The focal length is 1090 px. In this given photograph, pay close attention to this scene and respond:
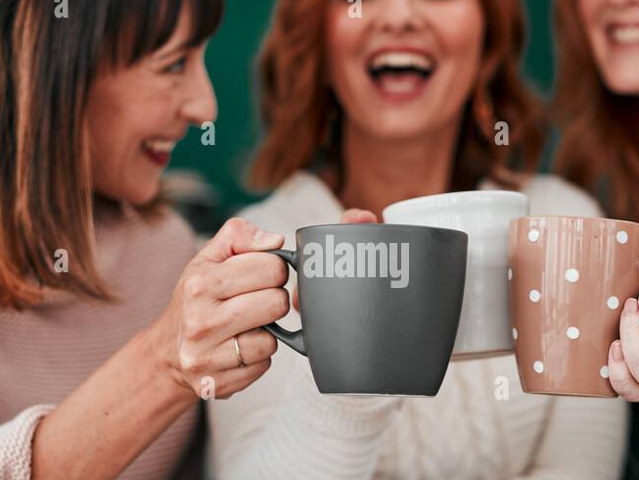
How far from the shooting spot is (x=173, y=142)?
110 cm

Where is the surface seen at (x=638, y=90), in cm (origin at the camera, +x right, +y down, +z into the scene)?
(36, -17, 124)

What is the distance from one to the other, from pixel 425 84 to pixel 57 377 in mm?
537

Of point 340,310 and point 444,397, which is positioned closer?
point 340,310

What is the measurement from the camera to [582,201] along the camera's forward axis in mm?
1309

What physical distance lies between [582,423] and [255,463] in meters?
0.40

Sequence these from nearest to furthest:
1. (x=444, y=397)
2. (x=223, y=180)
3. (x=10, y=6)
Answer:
(x=10, y=6) < (x=444, y=397) < (x=223, y=180)

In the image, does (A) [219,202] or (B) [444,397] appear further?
(A) [219,202]

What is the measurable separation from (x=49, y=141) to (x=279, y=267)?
14.5 inches

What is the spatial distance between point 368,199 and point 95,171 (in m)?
0.40

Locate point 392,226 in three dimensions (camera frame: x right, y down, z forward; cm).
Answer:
(4, -1, 65)

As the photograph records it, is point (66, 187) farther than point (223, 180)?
No

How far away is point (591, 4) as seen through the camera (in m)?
1.29

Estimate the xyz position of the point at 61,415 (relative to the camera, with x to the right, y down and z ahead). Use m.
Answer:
(-0.19, 0.13, 0.82)

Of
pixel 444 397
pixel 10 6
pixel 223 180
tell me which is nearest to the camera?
pixel 10 6

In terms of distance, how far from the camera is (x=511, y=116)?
1.39 m

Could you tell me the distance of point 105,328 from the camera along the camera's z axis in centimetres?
110

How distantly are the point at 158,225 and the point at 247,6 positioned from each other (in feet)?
1.21

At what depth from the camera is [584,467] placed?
3.75ft

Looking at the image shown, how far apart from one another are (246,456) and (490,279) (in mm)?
364

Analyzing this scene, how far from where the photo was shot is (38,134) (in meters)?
0.99

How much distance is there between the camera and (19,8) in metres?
0.99

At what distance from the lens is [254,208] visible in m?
1.34
